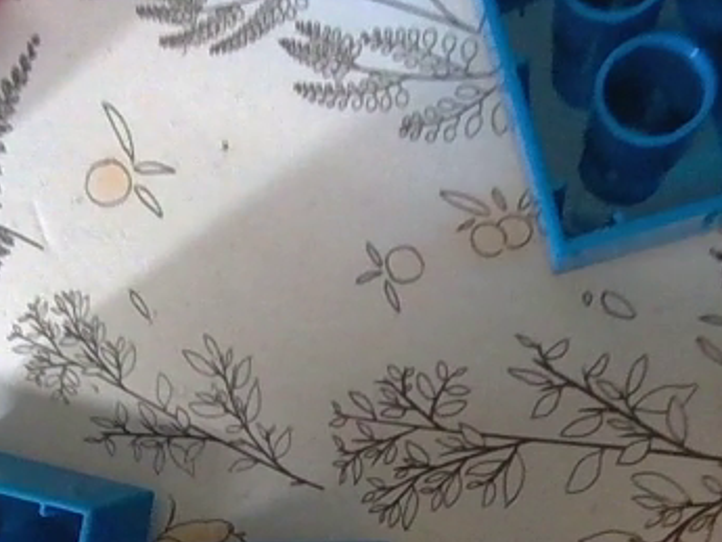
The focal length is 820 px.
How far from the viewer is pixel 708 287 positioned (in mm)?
116

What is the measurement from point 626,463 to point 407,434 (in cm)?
3.1

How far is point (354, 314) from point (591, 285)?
1.35 inches

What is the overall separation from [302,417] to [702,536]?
2.30 inches

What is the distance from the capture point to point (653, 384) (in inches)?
4.54

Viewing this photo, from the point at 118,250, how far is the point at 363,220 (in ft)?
0.136

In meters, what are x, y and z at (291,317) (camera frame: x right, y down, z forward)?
(-0.011, 0.007, 0.127)

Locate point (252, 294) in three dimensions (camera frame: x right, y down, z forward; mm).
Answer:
(-17, 4, 129)

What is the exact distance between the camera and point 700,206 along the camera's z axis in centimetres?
9.5

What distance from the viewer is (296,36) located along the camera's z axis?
13.4 cm

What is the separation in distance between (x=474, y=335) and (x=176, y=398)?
4.8 centimetres

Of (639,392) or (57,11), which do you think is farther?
(57,11)

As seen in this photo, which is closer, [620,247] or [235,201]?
[620,247]

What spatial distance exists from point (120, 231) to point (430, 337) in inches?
2.15

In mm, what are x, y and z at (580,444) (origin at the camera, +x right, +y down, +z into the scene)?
(31, 25, 116)

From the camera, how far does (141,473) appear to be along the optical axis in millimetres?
128

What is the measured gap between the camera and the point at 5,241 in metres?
0.139

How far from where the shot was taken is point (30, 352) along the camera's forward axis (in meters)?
0.135

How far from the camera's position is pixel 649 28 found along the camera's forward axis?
10.7 centimetres

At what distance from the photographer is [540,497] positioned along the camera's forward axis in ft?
0.379
